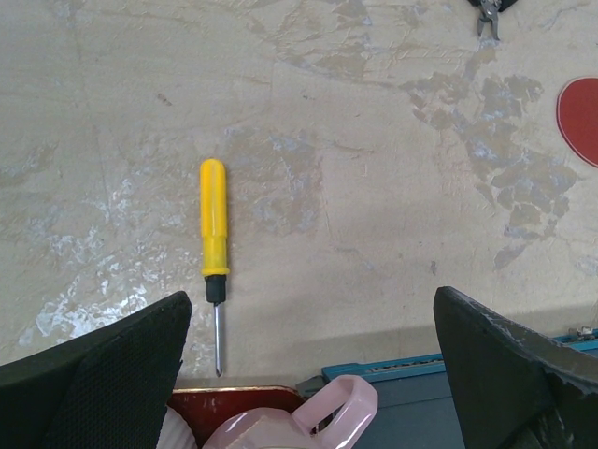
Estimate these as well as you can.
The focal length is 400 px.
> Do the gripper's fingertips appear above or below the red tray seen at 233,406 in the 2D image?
above
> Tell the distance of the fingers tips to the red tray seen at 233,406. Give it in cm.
15.5 cm
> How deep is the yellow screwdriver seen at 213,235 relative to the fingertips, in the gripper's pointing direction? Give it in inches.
3.9 in
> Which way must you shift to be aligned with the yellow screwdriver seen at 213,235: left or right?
left
